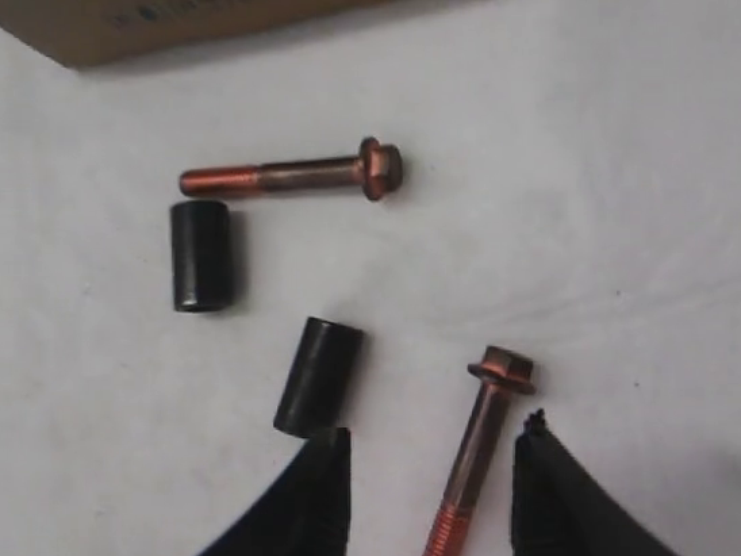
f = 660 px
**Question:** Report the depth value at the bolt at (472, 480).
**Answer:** 18.2 cm or so.

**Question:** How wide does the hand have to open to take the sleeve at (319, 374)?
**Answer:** Somewhere near 1.8 cm.

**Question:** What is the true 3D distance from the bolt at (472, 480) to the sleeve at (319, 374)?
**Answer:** Looks like 5.1 cm.

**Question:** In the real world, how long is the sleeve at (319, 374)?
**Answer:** It's 3.3 cm long.

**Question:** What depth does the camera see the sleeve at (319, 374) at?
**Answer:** Looks like 18.6 cm.

